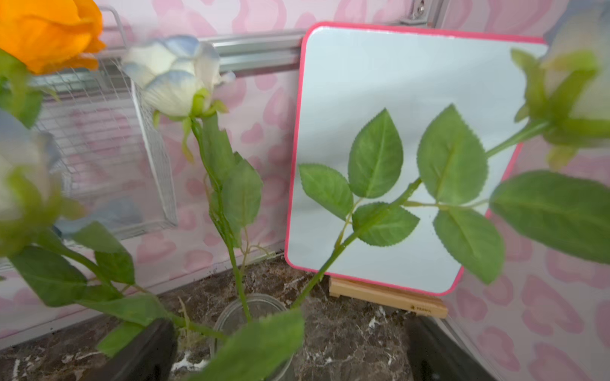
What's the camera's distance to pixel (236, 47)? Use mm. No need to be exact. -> 290 mm
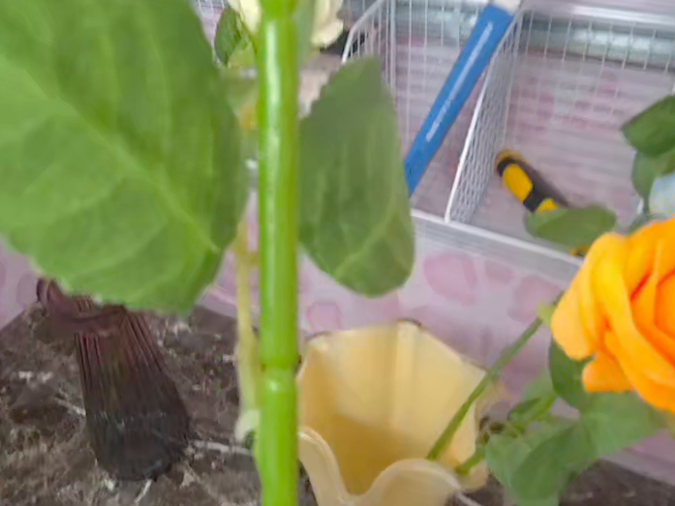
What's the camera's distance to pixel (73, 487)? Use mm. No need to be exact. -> 628 mm
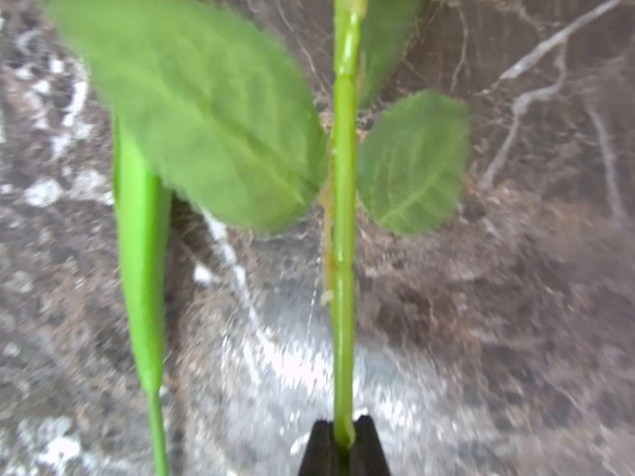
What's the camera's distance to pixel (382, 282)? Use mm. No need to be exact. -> 136 mm
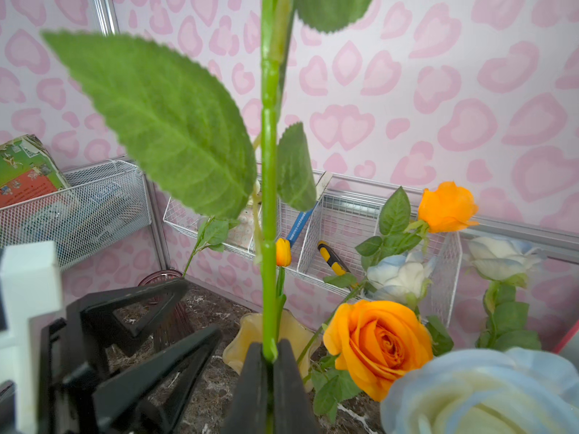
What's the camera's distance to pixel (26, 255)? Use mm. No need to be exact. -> 106 mm
